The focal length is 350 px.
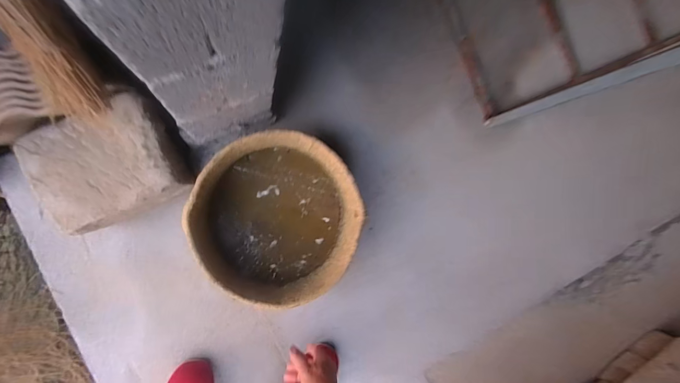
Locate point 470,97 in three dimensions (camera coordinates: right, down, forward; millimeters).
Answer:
(365, -264, 991)

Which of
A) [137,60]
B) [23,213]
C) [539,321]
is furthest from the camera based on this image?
[539,321]

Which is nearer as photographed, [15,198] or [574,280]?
[15,198]

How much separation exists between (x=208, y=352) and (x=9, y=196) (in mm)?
576

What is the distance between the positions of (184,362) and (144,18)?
0.798m

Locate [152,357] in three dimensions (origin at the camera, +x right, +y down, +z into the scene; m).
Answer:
(-0.441, 0.389, 0.833)

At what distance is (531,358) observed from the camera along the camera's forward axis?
1008 millimetres

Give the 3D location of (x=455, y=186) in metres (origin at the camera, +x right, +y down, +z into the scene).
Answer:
(0.334, -0.014, 1.025)

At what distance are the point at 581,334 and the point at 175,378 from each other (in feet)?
3.608

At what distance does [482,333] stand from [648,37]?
1.036 meters

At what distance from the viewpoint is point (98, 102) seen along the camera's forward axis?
1.801 ft

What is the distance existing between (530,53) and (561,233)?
529 mm

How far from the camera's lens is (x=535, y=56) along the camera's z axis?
3.339ft

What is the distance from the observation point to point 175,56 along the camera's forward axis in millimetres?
373

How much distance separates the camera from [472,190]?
1030mm

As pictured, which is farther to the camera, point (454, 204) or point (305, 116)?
point (454, 204)

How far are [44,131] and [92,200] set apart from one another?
15.7cm

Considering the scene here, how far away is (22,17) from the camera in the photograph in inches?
15.68

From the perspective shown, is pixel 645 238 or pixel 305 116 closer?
pixel 305 116

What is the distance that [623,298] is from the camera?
102.6 cm

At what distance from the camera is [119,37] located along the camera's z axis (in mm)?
303

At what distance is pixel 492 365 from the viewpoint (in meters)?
0.995

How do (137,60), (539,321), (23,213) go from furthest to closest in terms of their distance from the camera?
(539,321), (23,213), (137,60)
